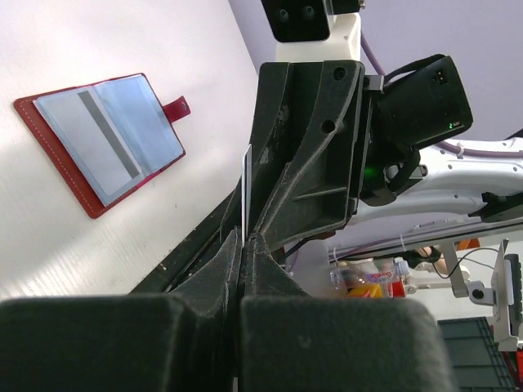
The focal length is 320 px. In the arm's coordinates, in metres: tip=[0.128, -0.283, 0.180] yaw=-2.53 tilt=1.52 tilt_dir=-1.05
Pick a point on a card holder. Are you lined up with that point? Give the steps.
Card holder: pixel (106, 132)
Going straight down, the gripper lands at: (44, 293)
Offset right in the image ≈ -0.005 m, after correcting for the viewing angle (in raw pixels, the point is right of the landing spot)
Offset up in the image ≈ 0.144 m
Image right, in the arm's axes = (cos(yaw), sin(yaw)) = (cos(-2.53), sin(-2.53)) = (-0.819, -0.574)
Image up, in the arm's axes = (-sin(yaw), cos(yaw)) = (0.574, -0.819)
Move = offset right * image right + offset up * image up = -0.005 * (-0.819, -0.574) + 0.144 * (0.574, -0.819) = (0.087, -0.115) m
New position = tip + move = (0.128, -0.283) + (0.087, -0.115) = (0.215, -0.398) m
Length of the move = sqrt(0.087^2 + (-0.115)^2) = 0.144 m
Lined up (within 0.02 m)? 0.144 >= 0.02, so no
